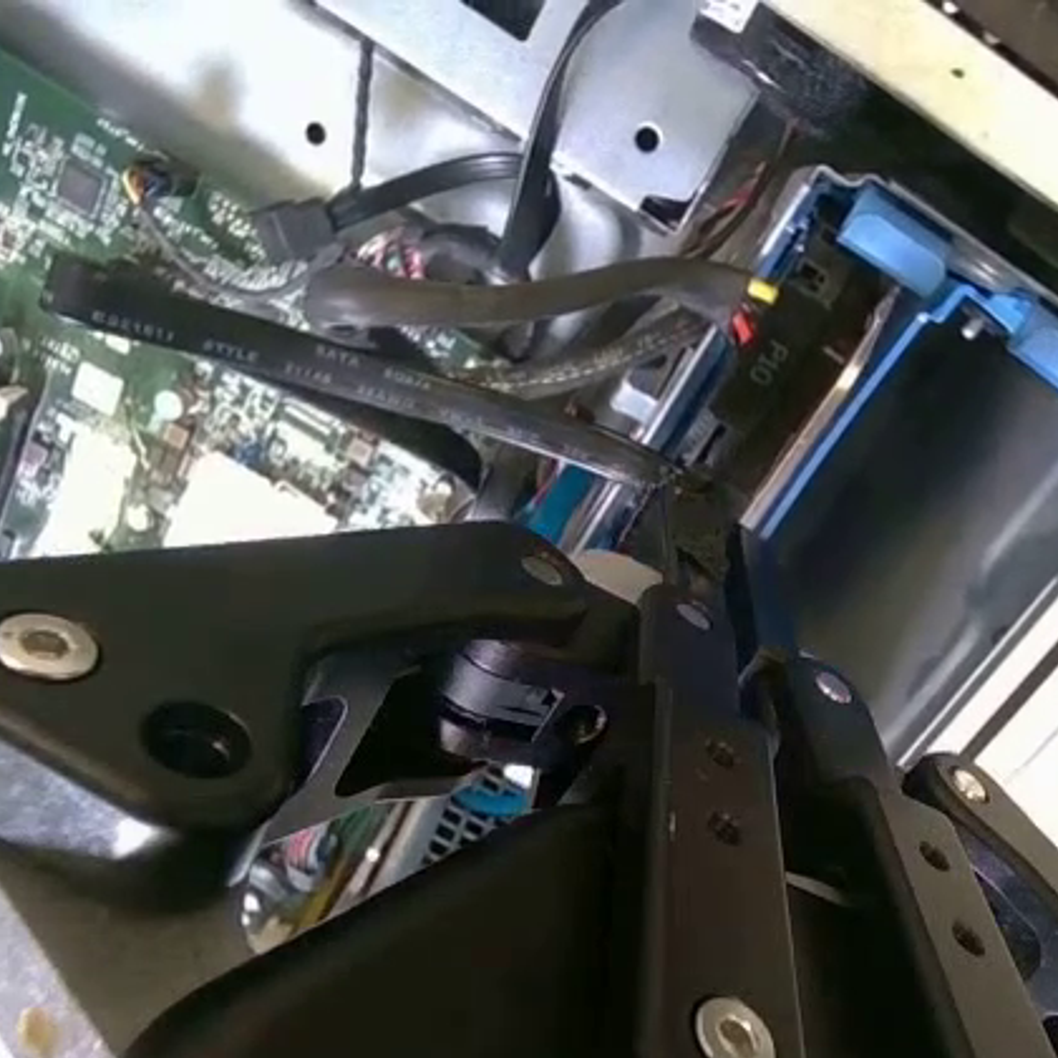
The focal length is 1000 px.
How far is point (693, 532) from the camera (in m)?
0.147
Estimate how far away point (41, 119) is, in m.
0.274
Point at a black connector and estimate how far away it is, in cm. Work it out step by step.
Pixel: (295, 227)
Opposite edges: (261, 242), (330, 219)
Span in the image = √((330 - 261)² + (242 - 219)²) = 73 px
Real span ≈ 1.9 cm
Depth = focal length × real span / span in the image = 1000 × 1.9 / 73 = 26.0 cm
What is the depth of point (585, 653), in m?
0.110
